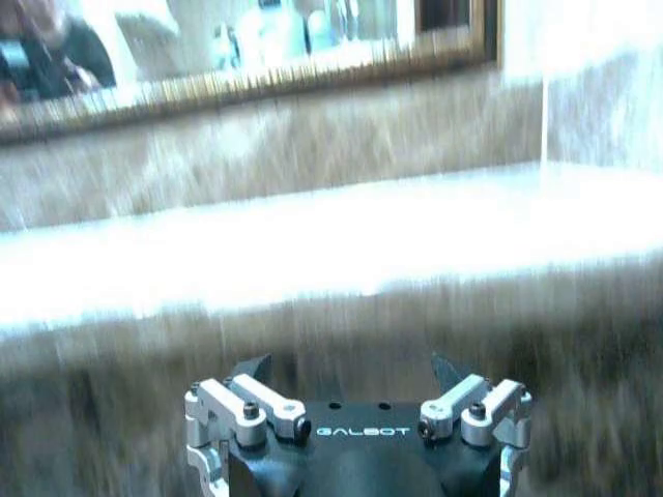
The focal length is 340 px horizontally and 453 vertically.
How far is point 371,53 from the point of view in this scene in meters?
0.521

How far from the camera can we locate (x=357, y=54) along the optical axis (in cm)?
52.0

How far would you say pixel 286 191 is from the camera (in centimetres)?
57.4
